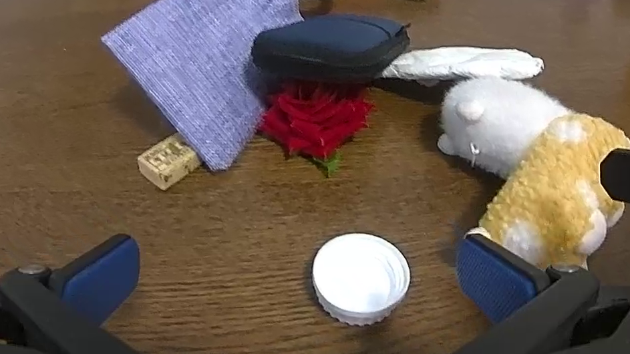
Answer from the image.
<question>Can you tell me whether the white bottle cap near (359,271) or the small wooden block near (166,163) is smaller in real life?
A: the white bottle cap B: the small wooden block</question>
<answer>B</answer>
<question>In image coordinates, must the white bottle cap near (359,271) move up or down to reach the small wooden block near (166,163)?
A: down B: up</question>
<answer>B</answer>
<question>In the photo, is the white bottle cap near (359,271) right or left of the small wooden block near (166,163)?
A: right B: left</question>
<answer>A</answer>
